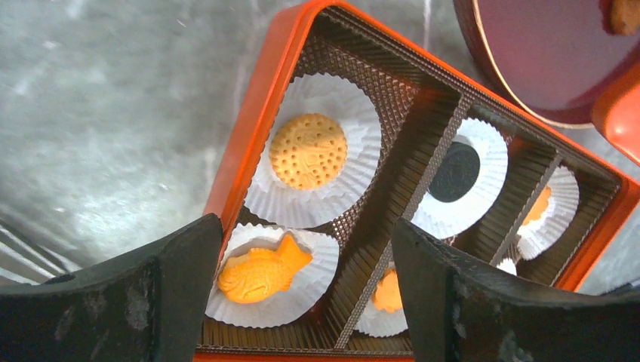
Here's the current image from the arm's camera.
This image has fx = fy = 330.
Measure the dark round at (455, 172) to the fish at (256, 273), straight line. I need it in inches. -> It comes to 6.1 in.
please estimate depth for the dark round at (455, 172)
I need it in inches. -> 9.2 in from the camera.
So how much further back is the spot at pixel (341, 286) than the dotted round at (308, 151), then (inches)? -> Looks like 1.7 in.
Is the spot at pixel (264, 280) farther from the camera than the spot at pixel (557, 95), or is it the other way around? -> The spot at pixel (557, 95), it's more distant.
